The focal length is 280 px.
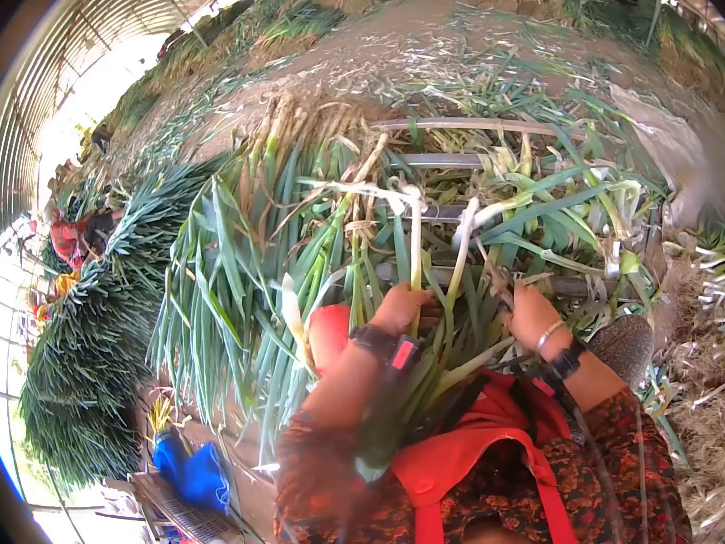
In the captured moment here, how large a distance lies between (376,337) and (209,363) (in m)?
0.44

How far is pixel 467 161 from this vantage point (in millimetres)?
668

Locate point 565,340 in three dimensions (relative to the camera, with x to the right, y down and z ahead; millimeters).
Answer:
(275, 93, 297)

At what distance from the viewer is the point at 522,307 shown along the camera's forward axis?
14.71 inches

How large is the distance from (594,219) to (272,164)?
2.731 feet

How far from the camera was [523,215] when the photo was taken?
517 mm

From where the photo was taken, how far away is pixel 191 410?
96.7 cm

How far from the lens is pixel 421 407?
38.0 centimetres

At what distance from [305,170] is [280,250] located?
0.865ft

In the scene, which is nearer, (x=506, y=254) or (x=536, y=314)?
(x=536, y=314)

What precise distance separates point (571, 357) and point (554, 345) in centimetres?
3.1

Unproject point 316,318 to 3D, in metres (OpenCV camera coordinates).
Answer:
(-0.084, 0.085, 0.503)

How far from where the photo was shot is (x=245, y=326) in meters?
0.61

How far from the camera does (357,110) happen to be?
2.900ft

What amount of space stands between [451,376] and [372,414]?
155 millimetres

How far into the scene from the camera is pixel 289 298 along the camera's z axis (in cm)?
46.2

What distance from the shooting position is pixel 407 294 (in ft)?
1.37

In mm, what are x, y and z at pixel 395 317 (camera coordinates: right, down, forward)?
(46, 64, 389)

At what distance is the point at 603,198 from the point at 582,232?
12.9 centimetres
